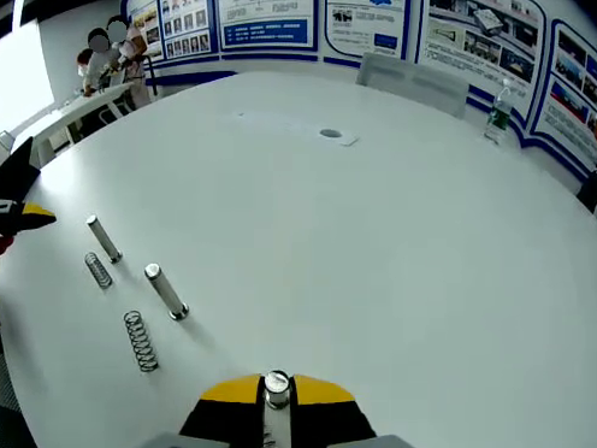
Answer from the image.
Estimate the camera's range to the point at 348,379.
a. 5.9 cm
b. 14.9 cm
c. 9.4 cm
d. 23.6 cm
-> b. 14.9 cm
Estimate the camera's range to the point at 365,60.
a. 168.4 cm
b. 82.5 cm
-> b. 82.5 cm
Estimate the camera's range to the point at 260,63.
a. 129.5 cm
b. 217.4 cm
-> b. 217.4 cm
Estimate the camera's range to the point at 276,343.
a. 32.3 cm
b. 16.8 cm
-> b. 16.8 cm
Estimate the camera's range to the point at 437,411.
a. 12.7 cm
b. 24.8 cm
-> a. 12.7 cm
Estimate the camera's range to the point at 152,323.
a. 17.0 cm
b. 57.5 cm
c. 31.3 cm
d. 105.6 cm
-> a. 17.0 cm
